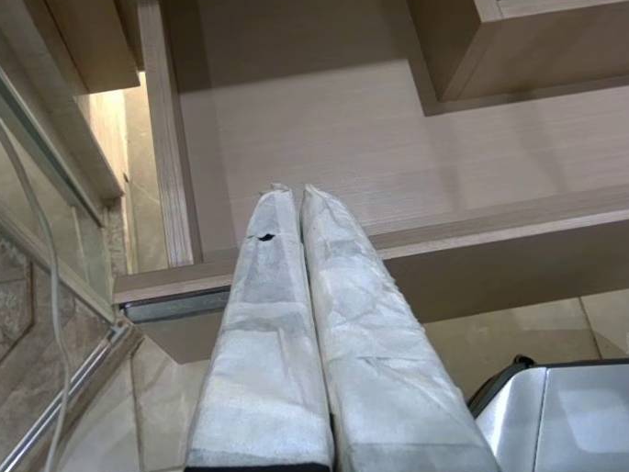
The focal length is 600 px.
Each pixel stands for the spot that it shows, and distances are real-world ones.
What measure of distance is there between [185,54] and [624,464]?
51.2 centimetres

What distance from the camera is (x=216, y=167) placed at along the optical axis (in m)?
0.52

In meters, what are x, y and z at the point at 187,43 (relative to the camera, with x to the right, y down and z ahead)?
(-0.126, -0.187, 0.559)

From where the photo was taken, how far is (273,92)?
0.55 metres

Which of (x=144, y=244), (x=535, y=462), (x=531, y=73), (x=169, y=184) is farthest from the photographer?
(x=144, y=244)

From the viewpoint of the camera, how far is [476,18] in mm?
464

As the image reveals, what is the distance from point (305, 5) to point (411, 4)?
0.337 ft

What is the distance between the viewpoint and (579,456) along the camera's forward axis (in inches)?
18.80

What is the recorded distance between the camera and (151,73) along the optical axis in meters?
0.42

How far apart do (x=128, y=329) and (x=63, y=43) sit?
0.32m

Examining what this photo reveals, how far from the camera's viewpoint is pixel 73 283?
518mm

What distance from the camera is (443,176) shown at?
54.2 cm

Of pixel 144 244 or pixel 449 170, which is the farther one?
pixel 144 244

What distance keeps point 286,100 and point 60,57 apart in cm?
20.6

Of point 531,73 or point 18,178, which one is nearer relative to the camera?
point 18,178

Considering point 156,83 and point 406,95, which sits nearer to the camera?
point 156,83

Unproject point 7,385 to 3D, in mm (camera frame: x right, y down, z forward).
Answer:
(-351, 171, 626)

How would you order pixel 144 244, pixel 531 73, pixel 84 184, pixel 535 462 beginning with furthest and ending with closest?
1. pixel 144 244
2. pixel 84 184
3. pixel 531 73
4. pixel 535 462

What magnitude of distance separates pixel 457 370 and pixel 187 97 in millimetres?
440

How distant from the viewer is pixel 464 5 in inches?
18.75

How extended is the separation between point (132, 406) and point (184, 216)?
0.36 m

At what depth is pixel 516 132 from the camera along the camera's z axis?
56.4cm

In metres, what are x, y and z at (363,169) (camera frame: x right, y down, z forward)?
(0.040, -0.059, 0.536)
